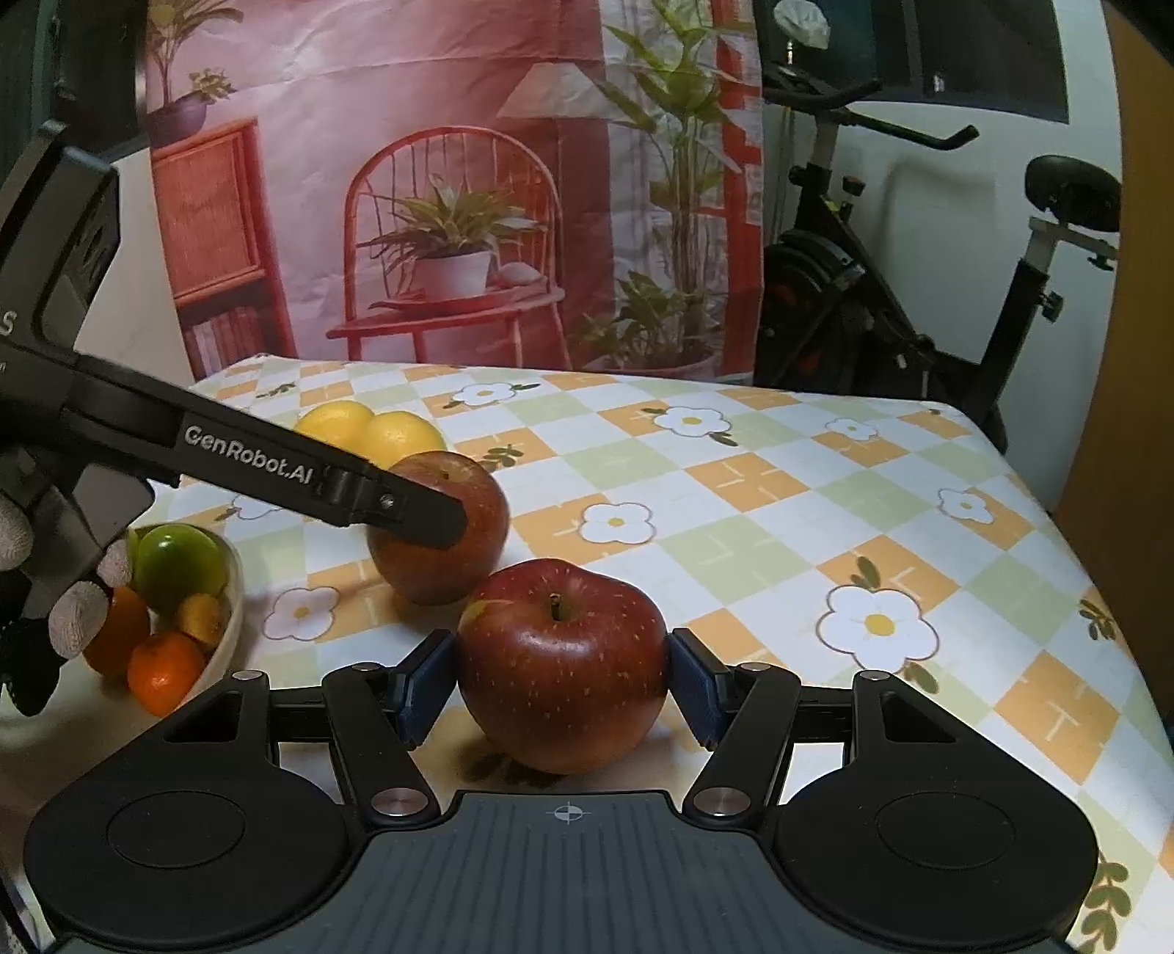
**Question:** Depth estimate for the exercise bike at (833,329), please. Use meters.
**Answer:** 1.101 m

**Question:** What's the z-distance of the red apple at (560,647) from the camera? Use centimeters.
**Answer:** 11.9 cm

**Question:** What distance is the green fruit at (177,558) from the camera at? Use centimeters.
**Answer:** 21.1 cm

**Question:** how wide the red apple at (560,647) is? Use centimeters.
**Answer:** 5.2 cm

